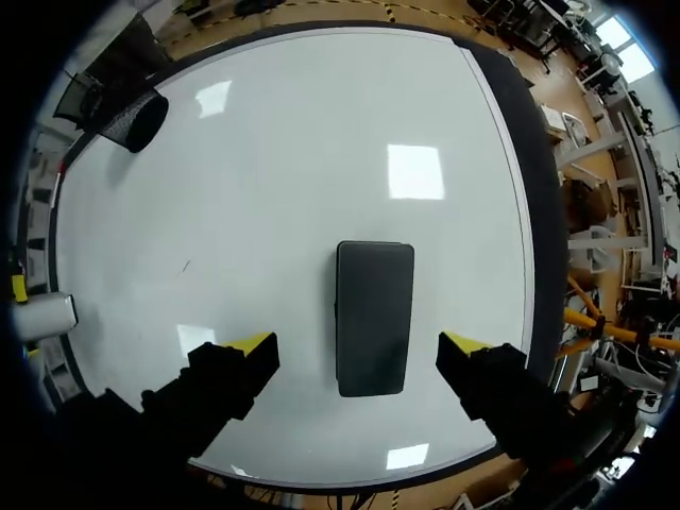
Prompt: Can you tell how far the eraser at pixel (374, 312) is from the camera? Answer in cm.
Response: 13.4 cm

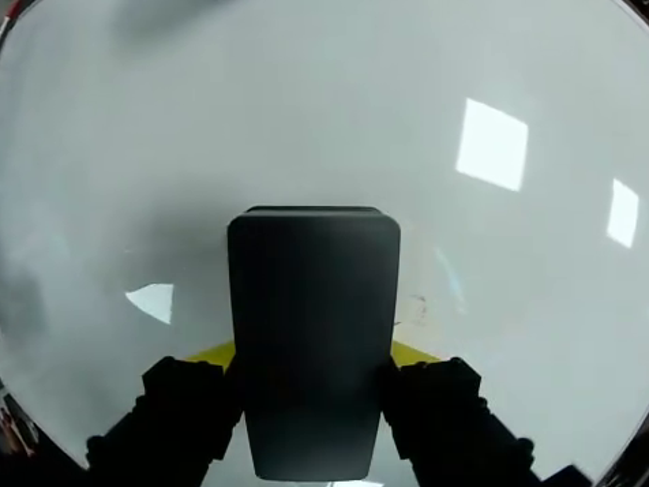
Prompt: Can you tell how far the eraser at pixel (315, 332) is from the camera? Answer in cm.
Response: 8.2 cm

